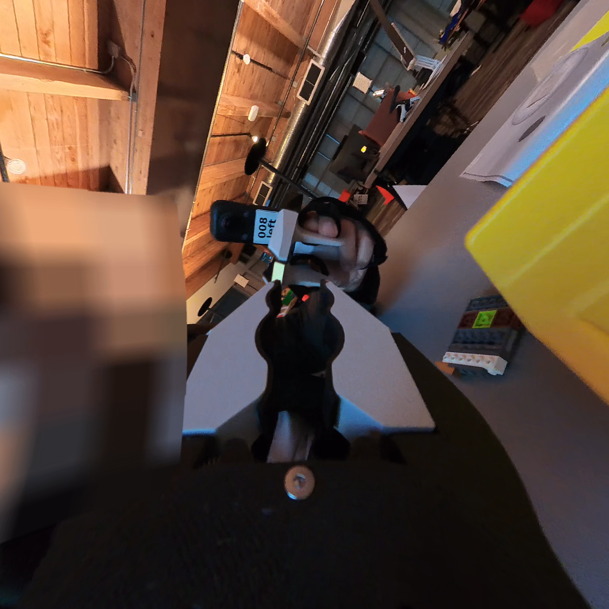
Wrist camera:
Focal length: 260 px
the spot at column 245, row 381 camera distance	0.076 m
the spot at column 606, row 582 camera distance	0.093 m
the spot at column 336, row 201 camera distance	0.262 m
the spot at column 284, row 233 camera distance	0.180 m
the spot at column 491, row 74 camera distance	3.549 m
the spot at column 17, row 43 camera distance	1.842 m
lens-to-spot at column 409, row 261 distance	0.443 m
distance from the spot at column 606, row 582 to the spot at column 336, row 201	0.278 m
